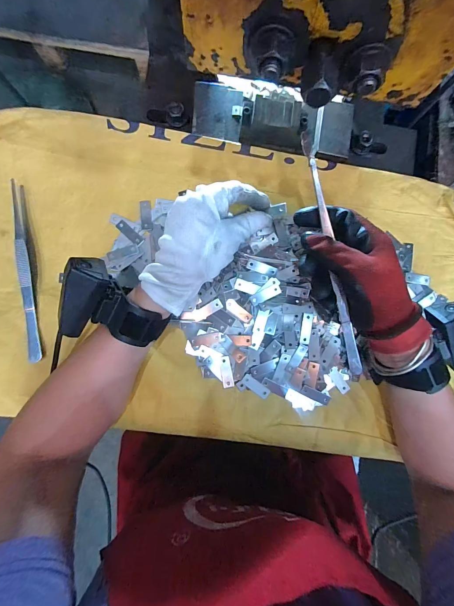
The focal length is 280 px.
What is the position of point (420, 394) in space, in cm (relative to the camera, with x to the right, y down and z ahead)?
(19.1, 9.0, 26.9)

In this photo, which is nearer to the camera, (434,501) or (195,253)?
(195,253)

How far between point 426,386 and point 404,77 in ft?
0.814

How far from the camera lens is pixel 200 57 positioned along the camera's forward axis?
17.9 centimetres

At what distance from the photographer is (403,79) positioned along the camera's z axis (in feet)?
0.578

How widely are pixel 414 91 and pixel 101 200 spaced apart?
0.311 meters

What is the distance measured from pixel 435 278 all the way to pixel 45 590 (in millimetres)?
463

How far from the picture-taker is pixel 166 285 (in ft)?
0.801

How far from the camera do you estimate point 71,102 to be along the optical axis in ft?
3.088

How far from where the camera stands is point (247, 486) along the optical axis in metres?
0.428

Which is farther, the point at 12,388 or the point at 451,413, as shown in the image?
the point at 12,388

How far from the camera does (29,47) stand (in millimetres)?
938

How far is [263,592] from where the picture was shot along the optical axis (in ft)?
0.607

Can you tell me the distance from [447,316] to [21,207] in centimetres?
45.4

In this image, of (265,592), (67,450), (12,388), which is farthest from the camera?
(12,388)

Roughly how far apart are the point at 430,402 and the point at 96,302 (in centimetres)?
32.5

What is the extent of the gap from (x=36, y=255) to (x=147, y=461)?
326 millimetres

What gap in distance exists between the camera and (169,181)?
33.1cm

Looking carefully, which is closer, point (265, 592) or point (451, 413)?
point (265, 592)

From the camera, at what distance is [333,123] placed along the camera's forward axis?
0.333 m

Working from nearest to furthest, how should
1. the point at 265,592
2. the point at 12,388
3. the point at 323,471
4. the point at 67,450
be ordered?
the point at 265,592 → the point at 67,450 → the point at 12,388 → the point at 323,471

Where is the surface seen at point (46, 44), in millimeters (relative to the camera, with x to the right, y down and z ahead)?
(-608, -877, 942)

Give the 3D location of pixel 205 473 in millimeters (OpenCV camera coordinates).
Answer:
(-31, 256, 430)
